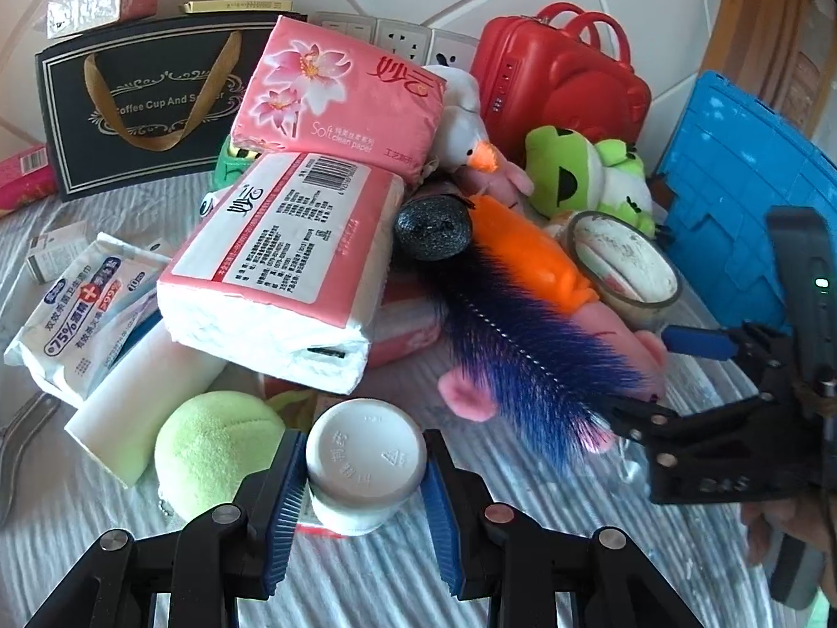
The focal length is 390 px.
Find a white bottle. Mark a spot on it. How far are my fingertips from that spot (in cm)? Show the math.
Where the fingertips would meet: at (363, 441), depth ≈ 13.1 cm
White bottle: at (365, 463), depth ≈ 10.0 cm
Ahead = object depth - fingertip depth = 10.0 - 13.1 = -3.1 cm
Right of the fingertips ≈ 0.1 cm
Down from the fingertips ≈ -0.2 cm
Straight-line distance = sqrt(ahead^2 + right^2 + down^2) = sqrt((-3.1)^2 + 0.1^2 + (-0.2)^2) = 3.1 cm
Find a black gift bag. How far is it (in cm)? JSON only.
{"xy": [146, 107], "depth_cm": 28.9}
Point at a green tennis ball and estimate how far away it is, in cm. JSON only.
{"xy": [215, 451], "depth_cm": 14.4}
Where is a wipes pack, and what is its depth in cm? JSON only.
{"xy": [84, 319], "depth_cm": 19.0}
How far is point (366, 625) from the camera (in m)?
0.148
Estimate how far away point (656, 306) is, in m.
0.204
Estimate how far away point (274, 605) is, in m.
0.147
